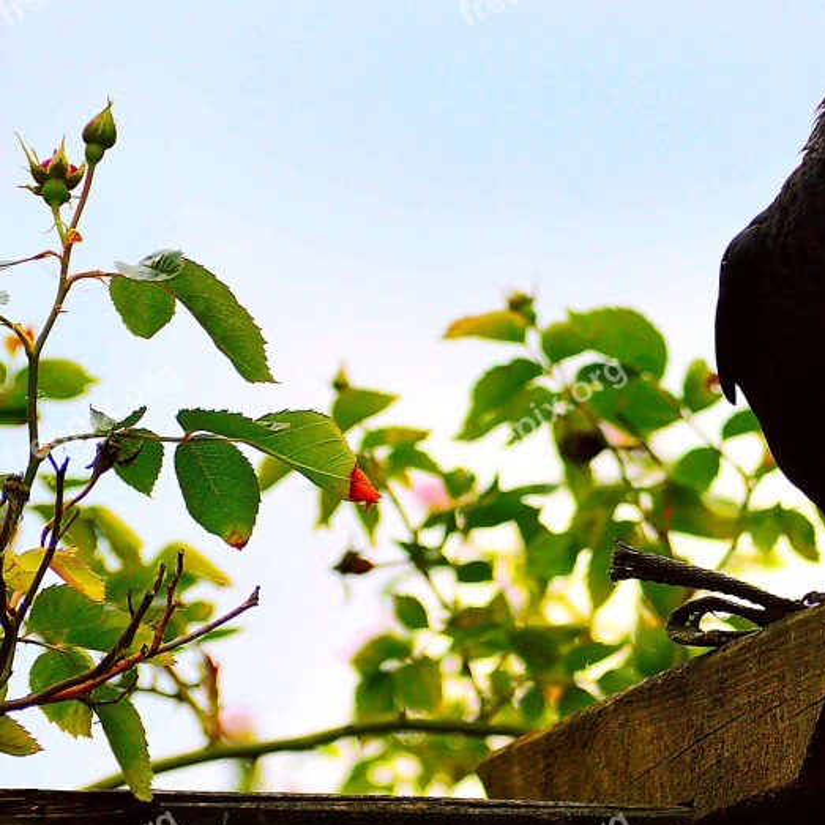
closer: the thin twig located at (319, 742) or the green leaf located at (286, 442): The green leaf.
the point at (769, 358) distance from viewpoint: 98 centimeters.
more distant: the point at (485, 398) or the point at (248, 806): The point at (485, 398).
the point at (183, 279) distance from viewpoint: 63 centimeters.
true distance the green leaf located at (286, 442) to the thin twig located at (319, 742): 38 centimeters.
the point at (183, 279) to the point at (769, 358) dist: 40 centimeters.
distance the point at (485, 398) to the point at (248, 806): 40 centimeters.
